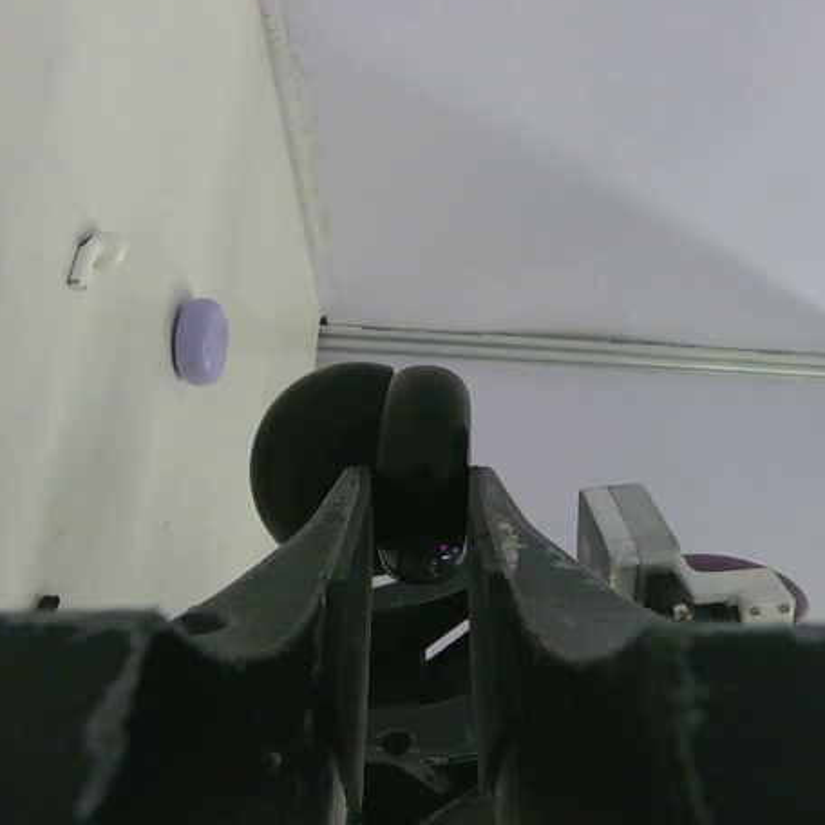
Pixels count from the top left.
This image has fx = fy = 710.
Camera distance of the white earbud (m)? 0.275 m.
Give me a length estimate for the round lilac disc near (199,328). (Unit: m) 0.047 m.
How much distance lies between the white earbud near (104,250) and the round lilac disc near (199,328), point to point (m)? 0.108 m.
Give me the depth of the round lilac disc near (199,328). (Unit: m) 0.381 m.
